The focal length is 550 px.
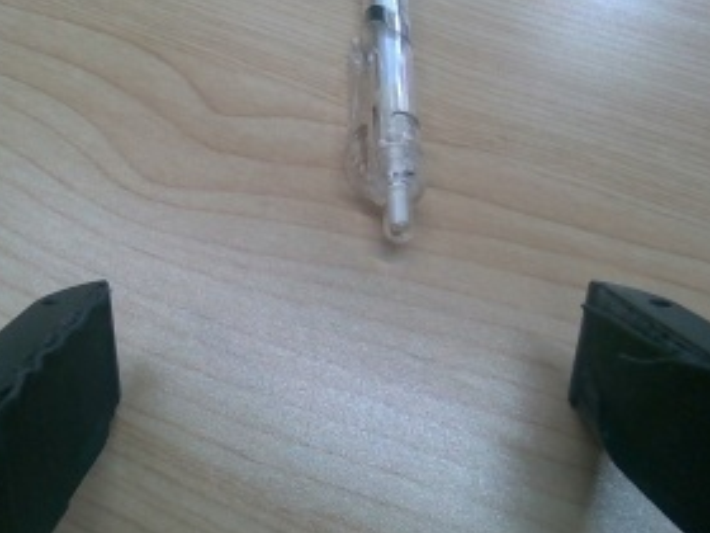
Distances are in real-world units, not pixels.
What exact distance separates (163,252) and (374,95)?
0.209 feet

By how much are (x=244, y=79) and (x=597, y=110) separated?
0.09 meters

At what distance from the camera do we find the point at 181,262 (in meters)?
0.11

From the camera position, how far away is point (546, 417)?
10.4 centimetres

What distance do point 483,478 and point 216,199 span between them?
77mm

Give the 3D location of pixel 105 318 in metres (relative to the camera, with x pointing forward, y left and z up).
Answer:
(0.079, 0.038, -0.008)

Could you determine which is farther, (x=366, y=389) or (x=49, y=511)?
(x=366, y=389)

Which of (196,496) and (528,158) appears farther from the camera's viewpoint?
(528,158)

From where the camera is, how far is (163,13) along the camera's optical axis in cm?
14.8

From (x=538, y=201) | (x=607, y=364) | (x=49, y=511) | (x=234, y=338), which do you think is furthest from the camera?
(x=538, y=201)

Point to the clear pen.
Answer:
[386, 115]

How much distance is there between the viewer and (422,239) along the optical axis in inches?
4.71

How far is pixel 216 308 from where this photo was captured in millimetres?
108

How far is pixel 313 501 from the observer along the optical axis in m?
0.09

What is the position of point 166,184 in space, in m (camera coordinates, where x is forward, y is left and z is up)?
(0.121, 0.043, 0.019)

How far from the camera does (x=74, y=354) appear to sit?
0.228 ft

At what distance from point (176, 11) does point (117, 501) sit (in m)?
0.13

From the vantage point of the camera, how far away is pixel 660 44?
156mm
